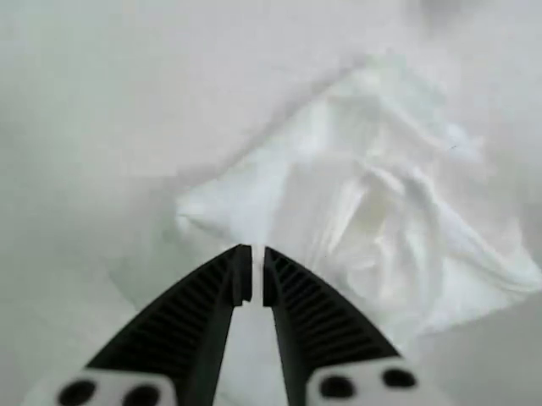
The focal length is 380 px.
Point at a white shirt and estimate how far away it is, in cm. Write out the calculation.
Position in the image: (373, 203)
Edge pixels: (284, 122), (438, 329)
Apparent span = √((438 − 284)² + (329 − 122)²) = 258 px
Physical span ≈ 13.5 cm
Distance from the camera = focal length × physical span ÷ apparent span = 380 × 13.5 ÷ 258 = 19.9 cm
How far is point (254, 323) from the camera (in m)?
0.21
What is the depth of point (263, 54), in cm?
17.6
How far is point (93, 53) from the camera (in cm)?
17.8
